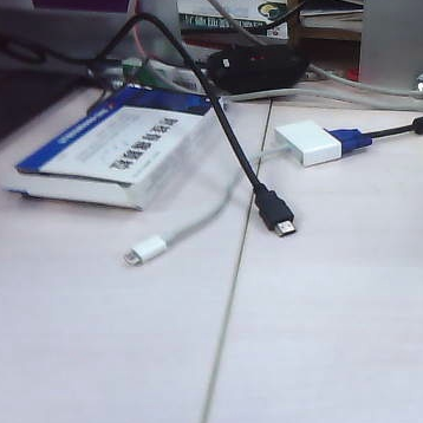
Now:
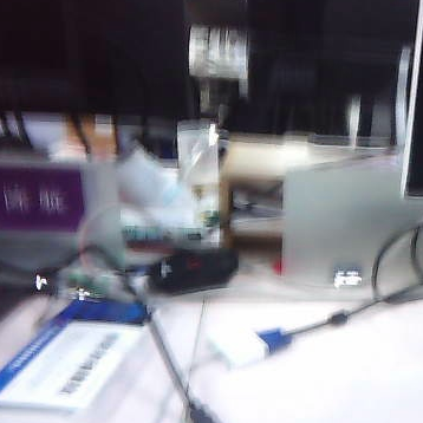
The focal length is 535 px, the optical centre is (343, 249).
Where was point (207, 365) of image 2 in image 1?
[276, 160]
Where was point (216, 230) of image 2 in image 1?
[282, 24]
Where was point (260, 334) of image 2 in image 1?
[335, 134]
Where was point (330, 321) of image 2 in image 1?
[415, 127]
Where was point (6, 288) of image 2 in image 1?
[54, 75]
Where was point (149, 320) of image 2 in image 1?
[210, 107]
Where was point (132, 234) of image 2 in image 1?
[188, 23]
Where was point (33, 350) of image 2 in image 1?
[83, 127]
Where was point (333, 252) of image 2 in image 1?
[419, 53]
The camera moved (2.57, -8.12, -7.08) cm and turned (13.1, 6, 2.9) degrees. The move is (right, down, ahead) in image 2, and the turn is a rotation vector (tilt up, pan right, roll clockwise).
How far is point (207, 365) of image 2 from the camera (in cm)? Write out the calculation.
Same point in image 1: (276, 160)
Lens distortion: small
Without the rotation = (276, 160) rotated by (-13.1, -6, -2.9) degrees = (218, 288)
Disparity in y = 288 - 365 = -77 px
Pixels from centre = 288 - 249 = 39 px
Depth = (focal length * move down - pixels from centre * move ahead) / disparity = (535 * (-8.12) - 39 * (-7.08)) / (-77) = (-4344.2 - (-276.12)) / (-77) = -4068.08 / (-77) = 52.8 cm
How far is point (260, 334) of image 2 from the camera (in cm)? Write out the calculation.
Same point in image 1: (335, 134)
Lens distortion: small
Without the rotation = (335, 134) rotated by (-13.1, -6, -2.9) degrees = (277, 260)
Disparity in y = 260 - 334 = -74 px
Pixels from centre = 260 - 249 = 11 px
Depth = (focal length * move down - pixels from centre * move ahead) / disparity = (535 * (-8.12) - 11 * (-7.08)) / (-74) = (-4344.2 - (-77.88)) / (-74) = -4266.32 / (-74) = 57.7 cm
